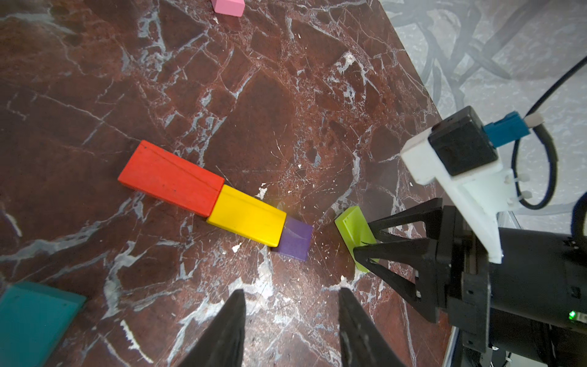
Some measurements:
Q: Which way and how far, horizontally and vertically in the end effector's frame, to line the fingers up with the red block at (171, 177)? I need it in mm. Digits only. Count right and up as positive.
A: -84, 26
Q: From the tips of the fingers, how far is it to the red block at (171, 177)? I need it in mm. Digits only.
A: 111
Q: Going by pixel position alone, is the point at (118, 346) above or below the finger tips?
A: below
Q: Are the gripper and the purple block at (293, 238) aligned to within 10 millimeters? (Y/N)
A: N
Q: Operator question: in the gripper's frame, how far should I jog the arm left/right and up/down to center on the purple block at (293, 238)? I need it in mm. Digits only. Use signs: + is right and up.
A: 2, -34
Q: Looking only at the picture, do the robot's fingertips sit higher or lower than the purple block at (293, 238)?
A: lower
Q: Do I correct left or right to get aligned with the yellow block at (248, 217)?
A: left
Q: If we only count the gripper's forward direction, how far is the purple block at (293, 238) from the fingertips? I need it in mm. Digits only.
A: 79
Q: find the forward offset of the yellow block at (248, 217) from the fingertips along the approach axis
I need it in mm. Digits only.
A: 74
